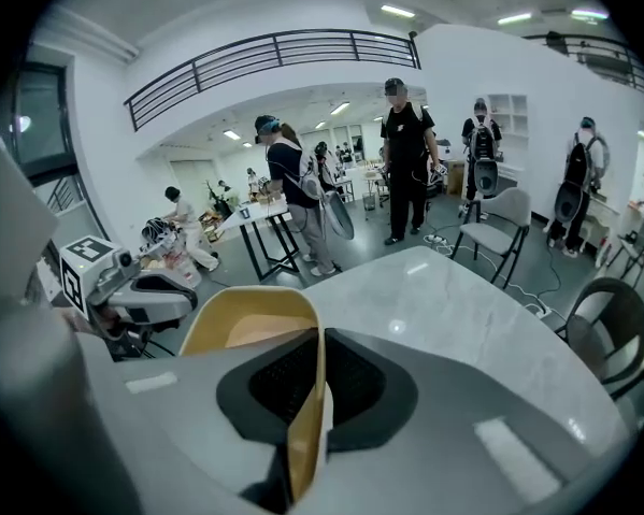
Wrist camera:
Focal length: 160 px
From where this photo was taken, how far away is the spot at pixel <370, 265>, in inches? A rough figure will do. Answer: about 21 in
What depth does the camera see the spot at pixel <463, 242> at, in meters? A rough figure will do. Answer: about 1.45 m
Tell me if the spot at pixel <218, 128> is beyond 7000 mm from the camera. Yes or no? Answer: no
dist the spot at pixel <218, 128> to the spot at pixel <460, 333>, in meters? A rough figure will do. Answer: about 4.98 m
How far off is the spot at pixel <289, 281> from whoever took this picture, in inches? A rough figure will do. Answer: about 65 in
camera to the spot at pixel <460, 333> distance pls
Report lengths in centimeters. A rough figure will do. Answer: about 28 cm
